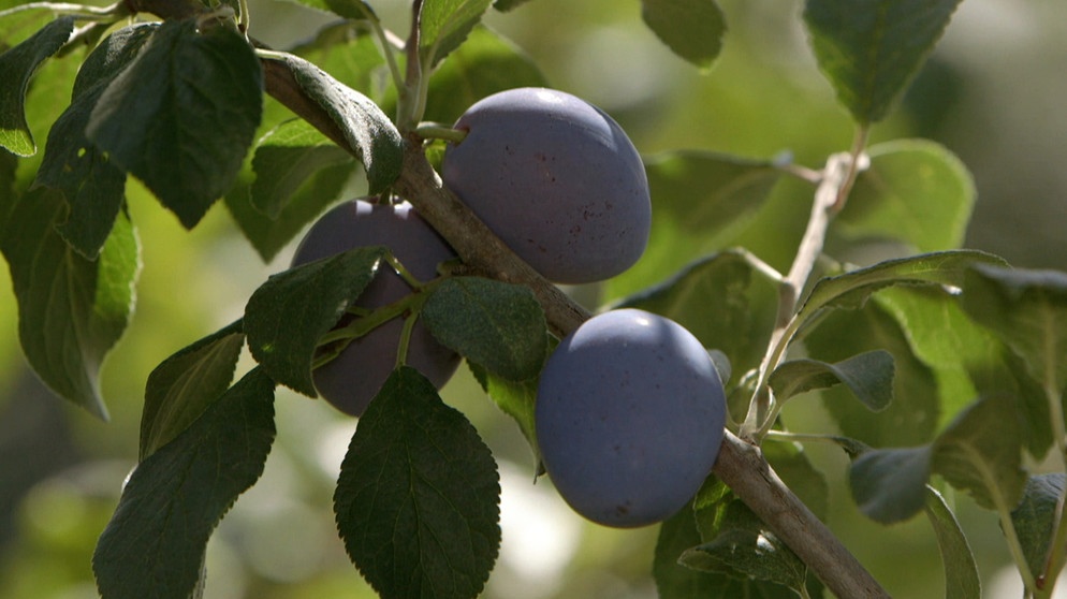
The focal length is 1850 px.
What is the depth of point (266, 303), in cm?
35.5
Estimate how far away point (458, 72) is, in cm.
48.1
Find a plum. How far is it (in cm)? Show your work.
Location: (629, 417)
Edges: (620, 526), (636, 309)
Size in pixels = √((636 − 620)² + (526 − 309)²) = 218 px
Physical size ≈ 4.1 cm
Depth = focal length × physical size ÷ size in pixels = 1850 × 4.1 ÷ 218 = 34.8 cm
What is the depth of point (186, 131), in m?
0.322
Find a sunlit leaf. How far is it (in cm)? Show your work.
Location: (183, 115)
Edges: (157, 196), (213, 29)
Size in pixels = √((213 − 157)² + (196 − 29)²) = 176 px
Physical size ≈ 3.1 cm
Depth = focal length × physical size ÷ size in pixels = 1850 × 3.1 ÷ 176 = 32.6 cm
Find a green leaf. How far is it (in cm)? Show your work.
Location: (84, 157)
Edges: (73, 247), (112, 34)
Size in pixels = √((112 − 73)² + (247 − 34)²) = 217 px
Physical size ≈ 4.0 cm
Depth = focal length × physical size ÷ size in pixels = 1850 × 4.0 ÷ 217 = 34.1 cm
